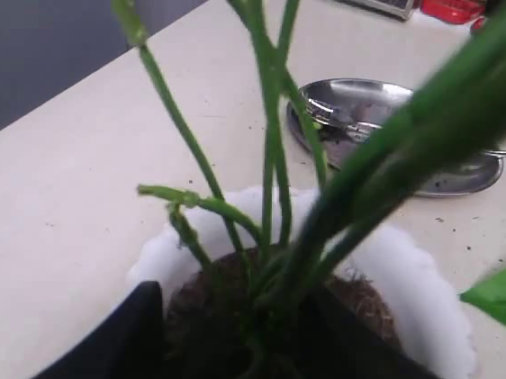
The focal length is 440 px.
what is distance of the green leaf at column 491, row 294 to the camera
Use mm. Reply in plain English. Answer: The distance from the camera to the green leaf at column 491, row 294 is 292mm.
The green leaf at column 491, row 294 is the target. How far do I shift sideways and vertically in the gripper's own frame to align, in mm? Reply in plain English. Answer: To line the gripper up with the green leaf at column 491, row 294 in its own frame, it should move 172mm right and 91mm down.
